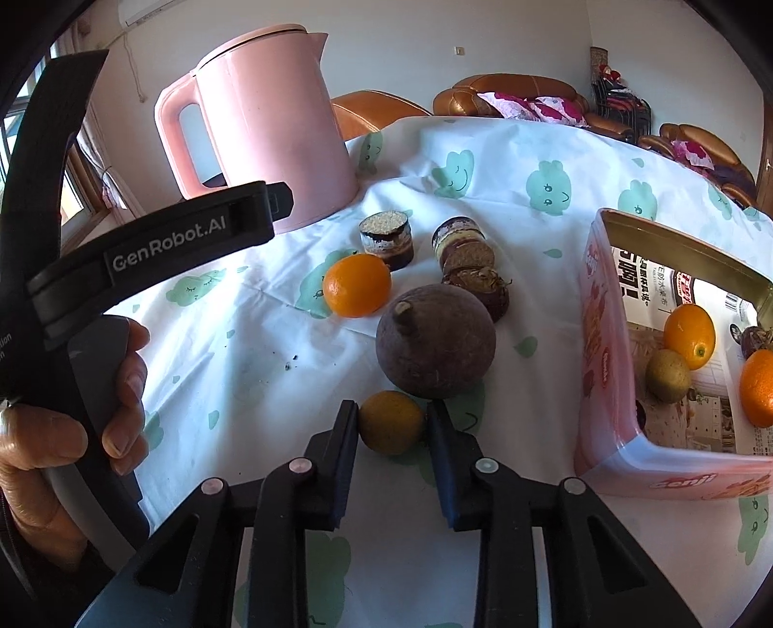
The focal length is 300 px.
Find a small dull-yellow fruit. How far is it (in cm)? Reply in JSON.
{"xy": [390, 421], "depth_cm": 10.9}
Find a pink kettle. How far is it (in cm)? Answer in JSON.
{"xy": [271, 126], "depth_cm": 20.4}
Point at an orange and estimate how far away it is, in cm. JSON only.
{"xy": [356, 285], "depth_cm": 15.9}
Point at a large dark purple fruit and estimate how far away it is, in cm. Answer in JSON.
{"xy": [436, 341], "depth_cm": 10.2}
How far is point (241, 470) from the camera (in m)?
0.121
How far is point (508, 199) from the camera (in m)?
0.240
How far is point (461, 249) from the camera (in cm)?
15.9
